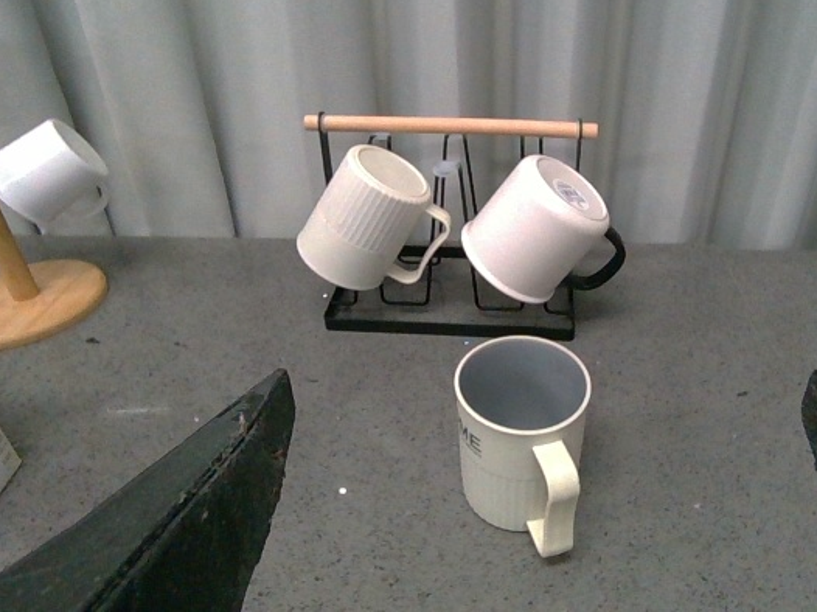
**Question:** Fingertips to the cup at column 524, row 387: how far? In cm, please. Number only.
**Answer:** 33.8

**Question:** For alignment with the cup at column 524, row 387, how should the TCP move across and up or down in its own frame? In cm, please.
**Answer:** right: 1.8; down: 23.0

